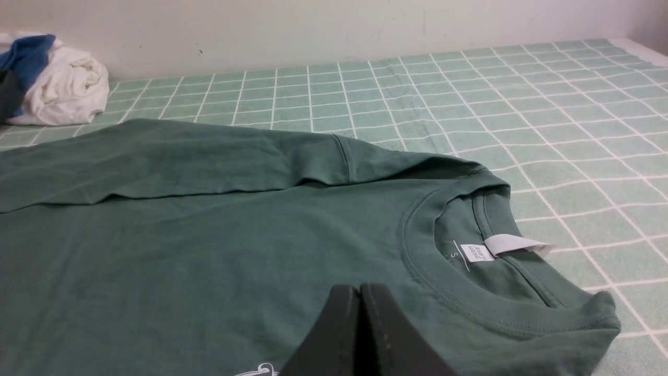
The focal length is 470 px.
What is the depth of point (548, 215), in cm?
38.8
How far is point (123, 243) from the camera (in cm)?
38.7
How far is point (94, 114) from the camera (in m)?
0.62
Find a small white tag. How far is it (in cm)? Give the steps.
Pixel: (502, 243)
Edges: (485, 244), (553, 246)
Size in pixels = sqrt((553 - 485)**2 + (246 - 244)**2) = 68 px
Real size ~ 4.9 cm
Distance from the camera = focal length * real size / size in pixels = 470 * 4.9 / 68 = 33.9 cm
